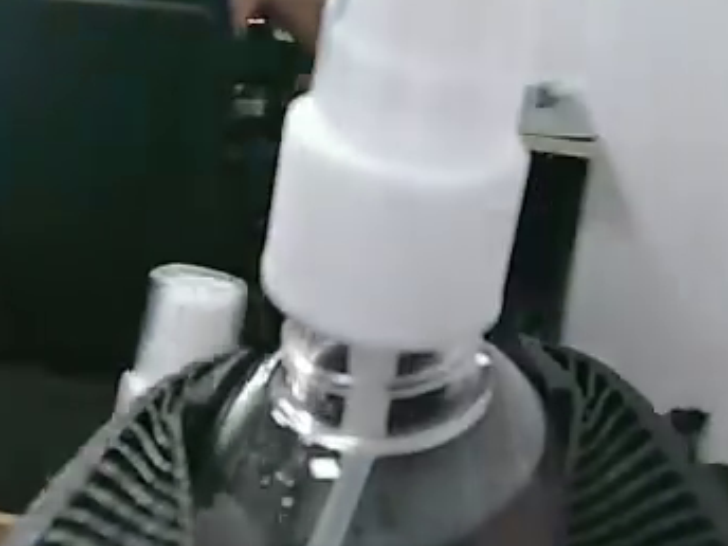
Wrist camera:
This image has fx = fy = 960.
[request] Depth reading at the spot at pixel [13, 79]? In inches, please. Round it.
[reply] Approx. 27 inches
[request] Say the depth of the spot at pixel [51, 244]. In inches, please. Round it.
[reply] Approx. 30 inches
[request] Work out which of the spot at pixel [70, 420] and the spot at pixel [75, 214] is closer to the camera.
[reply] The spot at pixel [70, 420]
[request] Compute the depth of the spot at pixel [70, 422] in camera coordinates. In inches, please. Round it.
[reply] Approx. 17 inches
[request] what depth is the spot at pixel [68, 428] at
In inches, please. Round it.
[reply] Approx. 17 inches
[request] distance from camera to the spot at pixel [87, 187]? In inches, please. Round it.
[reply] Approx. 29 inches
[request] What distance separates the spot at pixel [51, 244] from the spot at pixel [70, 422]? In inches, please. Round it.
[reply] Approx. 14 inches
